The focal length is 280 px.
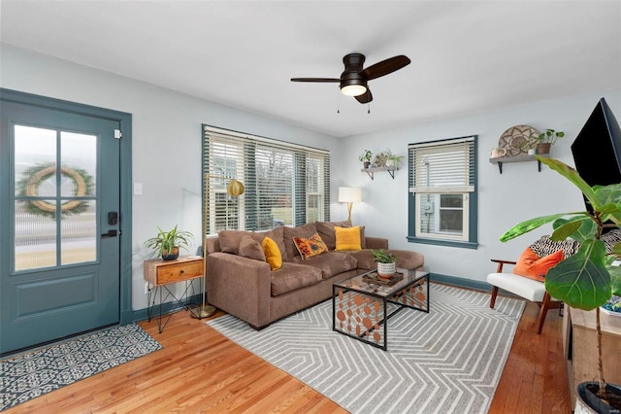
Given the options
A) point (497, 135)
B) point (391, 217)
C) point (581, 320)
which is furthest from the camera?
point (391, 217)

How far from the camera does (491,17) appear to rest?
1964 millimetres

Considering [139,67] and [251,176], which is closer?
[139,67]

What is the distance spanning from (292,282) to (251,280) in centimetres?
47

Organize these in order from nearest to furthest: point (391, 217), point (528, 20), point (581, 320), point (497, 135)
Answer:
point (581, 320) < point (528, 20) < point (497, 135) < point (391, 217)

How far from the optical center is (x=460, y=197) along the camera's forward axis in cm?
434

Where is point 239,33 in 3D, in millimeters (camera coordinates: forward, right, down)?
(2146, -546, -1325)

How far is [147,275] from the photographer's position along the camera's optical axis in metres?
2.89

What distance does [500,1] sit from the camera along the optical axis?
5.94 ft

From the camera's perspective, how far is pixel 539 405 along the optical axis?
5.72 ft

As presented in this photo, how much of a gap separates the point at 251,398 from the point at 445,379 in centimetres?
136

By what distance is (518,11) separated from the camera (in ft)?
6.23

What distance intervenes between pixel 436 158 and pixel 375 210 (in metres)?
1.38

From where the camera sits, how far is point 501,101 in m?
3.65

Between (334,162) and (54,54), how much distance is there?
4.20m

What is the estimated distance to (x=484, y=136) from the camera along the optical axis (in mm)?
4066

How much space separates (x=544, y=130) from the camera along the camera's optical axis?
3631mm

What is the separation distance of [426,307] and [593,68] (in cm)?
294

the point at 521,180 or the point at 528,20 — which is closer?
the point at 528,20

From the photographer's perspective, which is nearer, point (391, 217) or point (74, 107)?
point (74, 107)

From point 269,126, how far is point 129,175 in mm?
2098

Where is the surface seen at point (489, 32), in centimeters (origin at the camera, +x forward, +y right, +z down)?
(213, 136, -132)

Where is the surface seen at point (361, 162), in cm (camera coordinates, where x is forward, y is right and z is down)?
(545, 99, -86)
